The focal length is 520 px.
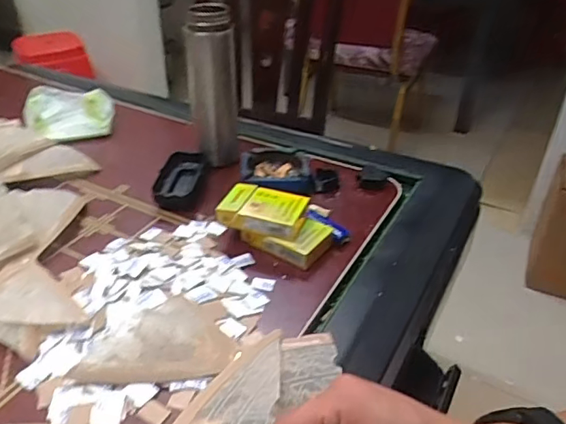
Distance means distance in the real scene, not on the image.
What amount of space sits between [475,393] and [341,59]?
1249 millimetres

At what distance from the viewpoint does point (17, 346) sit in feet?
1.472

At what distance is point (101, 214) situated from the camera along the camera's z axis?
637 millimetres

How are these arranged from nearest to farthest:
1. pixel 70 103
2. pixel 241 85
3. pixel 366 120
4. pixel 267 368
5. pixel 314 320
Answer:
pixel 267 368
pixel 314 320
pixel 70 103
pixel 241 85
pixel 366 120

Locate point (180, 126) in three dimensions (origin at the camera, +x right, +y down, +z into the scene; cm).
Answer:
(-16.6, -13.8, 84.0)

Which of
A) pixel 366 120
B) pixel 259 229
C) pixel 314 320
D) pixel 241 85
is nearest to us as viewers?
pixel 314 320

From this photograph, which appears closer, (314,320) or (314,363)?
(314,363)

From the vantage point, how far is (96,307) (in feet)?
1.559

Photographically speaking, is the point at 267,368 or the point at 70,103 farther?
the point at 70,103

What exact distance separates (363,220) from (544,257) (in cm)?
95.0

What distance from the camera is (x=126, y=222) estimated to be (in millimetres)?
625

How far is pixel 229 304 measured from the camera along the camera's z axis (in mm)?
503

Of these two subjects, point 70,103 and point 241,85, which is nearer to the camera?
point 70,103

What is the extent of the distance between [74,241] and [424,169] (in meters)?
0.465

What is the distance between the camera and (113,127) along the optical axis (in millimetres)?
814

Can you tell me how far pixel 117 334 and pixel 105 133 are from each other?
452 millimetres

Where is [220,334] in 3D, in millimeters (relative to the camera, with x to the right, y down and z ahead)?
(-57, 111, 469)

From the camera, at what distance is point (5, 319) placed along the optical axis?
1.497 feet

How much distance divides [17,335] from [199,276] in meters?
0.171

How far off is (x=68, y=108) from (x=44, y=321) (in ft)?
1.426

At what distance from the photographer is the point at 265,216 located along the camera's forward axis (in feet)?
1.843

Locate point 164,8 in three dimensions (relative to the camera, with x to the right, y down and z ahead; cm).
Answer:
(-61.2, -105.0, 266.5)

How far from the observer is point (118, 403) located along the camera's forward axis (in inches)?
16.25
